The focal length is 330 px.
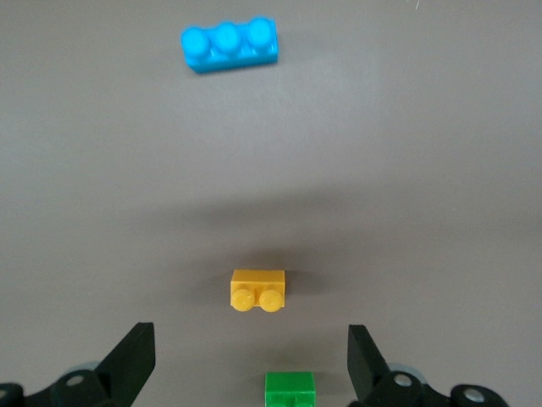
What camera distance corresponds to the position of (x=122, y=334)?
1.390ft

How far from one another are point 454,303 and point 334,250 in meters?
0.17

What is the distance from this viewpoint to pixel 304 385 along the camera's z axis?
1.361ft

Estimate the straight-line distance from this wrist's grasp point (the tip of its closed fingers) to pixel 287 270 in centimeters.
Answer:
24.7

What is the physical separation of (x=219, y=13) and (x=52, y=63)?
0.19 m

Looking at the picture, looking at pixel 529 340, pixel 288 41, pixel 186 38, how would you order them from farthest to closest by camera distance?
1. pixel 529 340
2. pixel 288 41
3. pixel 186 38

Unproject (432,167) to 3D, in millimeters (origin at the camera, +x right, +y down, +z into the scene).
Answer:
(188, -47, 387)

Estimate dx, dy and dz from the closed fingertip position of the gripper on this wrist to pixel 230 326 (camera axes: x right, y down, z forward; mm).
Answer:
(-45, 91, 259)

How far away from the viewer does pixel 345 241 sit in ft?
1.32

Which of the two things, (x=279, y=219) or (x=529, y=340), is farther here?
(x=529, y=340)

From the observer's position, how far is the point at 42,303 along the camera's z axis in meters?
0.41

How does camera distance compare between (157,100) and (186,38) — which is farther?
(157,100)

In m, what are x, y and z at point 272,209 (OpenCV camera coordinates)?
(-0.002, 0.003, 0.395)

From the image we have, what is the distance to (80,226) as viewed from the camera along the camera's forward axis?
39.6 cm

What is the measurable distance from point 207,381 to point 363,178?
1.104 feet

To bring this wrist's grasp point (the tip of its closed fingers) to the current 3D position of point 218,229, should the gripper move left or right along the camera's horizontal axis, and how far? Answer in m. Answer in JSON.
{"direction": "left", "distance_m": 0.056}

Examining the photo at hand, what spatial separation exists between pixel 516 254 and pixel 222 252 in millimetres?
369

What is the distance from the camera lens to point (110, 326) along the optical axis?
421mm

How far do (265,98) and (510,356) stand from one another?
464 mm

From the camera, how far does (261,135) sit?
0.38 metres

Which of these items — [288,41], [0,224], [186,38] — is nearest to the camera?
[186,38]

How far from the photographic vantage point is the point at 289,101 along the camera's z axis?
0.37m

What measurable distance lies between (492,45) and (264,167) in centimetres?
28.8

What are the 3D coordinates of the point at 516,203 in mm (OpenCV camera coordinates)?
(296, -4, 397)

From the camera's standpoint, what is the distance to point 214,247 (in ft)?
1.32

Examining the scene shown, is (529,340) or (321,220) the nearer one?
(321,220)

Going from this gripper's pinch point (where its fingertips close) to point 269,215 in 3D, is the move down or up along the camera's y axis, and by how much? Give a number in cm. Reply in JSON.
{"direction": "up", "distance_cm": 5.2}
